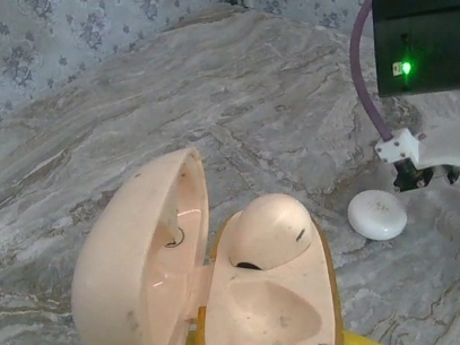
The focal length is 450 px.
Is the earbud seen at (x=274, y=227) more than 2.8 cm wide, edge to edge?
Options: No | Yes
No
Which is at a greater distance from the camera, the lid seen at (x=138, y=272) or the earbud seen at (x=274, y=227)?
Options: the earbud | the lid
the earbud
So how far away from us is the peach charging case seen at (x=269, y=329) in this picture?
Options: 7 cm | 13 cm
7 cm
